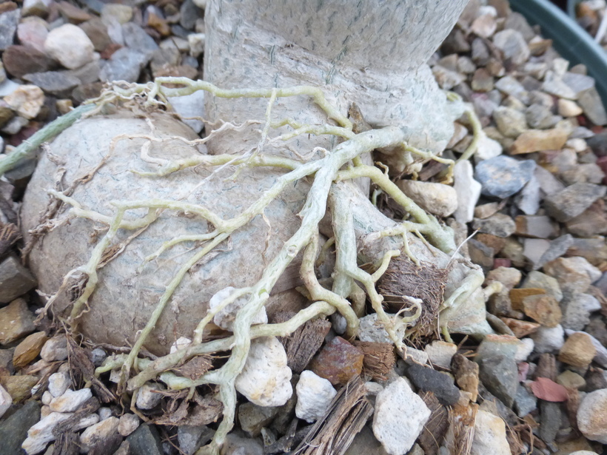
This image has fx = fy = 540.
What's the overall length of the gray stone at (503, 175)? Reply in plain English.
Approximately 0.028m.

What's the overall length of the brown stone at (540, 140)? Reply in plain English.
Approximately 0.030m.

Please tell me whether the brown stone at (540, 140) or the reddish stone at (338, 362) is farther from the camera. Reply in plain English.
the brown stone

